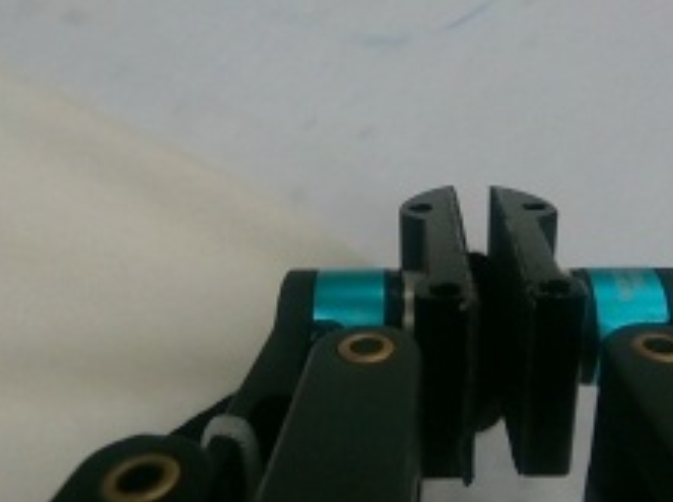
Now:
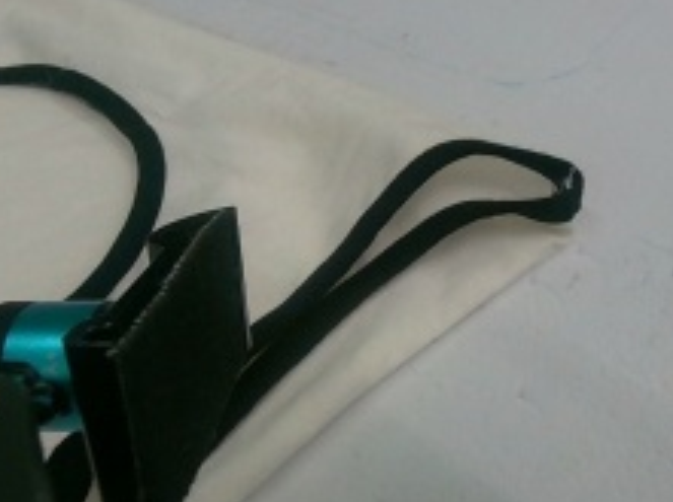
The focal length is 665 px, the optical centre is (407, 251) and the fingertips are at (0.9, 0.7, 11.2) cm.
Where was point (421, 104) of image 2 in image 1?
[234, 104]
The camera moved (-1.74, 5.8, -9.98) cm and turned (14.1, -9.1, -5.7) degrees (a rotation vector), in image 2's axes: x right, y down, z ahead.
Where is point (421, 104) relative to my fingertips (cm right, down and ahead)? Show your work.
In image 1: (234, 104)
Lens distortion: small
Corrected for the turn = (234, 104) rotated by (-14.1, 9.1, 5.7) degrees = (353, 261)
Disparity in y = 261 - 104 = 157 px
Pixels from centre = 261 - 251 = 10 px
Depth = (focal length * move down - pixels from centre * move ahead) / disparity = (665 * 5.8 - 10 * (-9.98)) / 157 = (3857 - (-99.8)) / 157 = 3956.8 / 157 = 25.2 cm
Right of the camera = (x - centre x) * depth / focal length = (421 - 407) * 25.2 / 665 = 0.5 cm
Down from the camera = (y - centre y) * depth / focal length = (104 - 251) * 25.2 / 665 = -5.6 cm
From the fingertips = (right, down, depth) - fingertips = (0.5, -5.6, 25.2) - (0.9, 0.7, 11.2) = (-0.4, -6.3, 14.0) cm
Between the fingers? no
